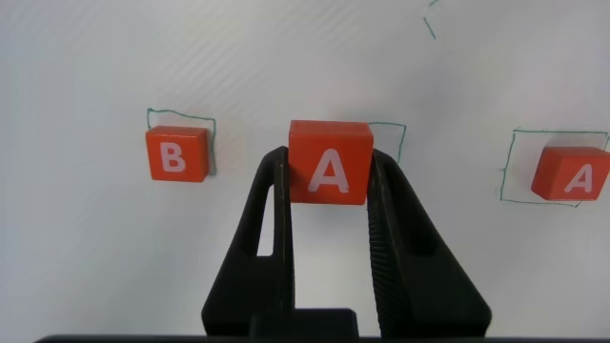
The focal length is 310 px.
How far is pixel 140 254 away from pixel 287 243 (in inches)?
7.00

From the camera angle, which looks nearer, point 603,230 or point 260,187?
point 260,187

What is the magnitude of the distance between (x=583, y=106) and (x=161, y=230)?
0.270m

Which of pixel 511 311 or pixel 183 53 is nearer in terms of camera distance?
pixel 183 53

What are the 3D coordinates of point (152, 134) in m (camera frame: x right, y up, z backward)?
(-0.080, 0.020, -0.168)

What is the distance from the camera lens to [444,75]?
0.168m

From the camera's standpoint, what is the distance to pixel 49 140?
0.186m

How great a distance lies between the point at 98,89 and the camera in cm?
17.4

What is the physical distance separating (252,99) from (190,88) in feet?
0.116

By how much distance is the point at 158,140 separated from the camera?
0.169 m

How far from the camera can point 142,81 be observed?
6.75 inches

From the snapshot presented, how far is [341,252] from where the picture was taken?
21.5cm

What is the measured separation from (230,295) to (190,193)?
0.141 m

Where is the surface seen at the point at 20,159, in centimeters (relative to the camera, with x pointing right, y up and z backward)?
(-17.5, 0.7, -19.1)

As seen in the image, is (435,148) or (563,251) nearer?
(435,148)

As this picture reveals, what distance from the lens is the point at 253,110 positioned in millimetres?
177

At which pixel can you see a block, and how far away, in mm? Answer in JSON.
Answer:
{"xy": [330, 162], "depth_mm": 111}

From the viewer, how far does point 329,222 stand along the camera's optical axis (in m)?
0.206
